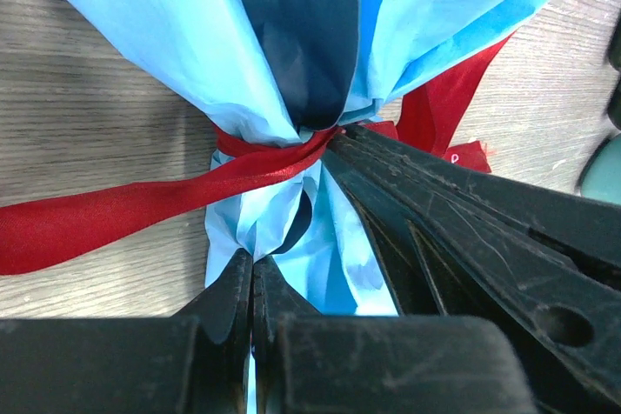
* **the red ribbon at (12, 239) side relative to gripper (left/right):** left
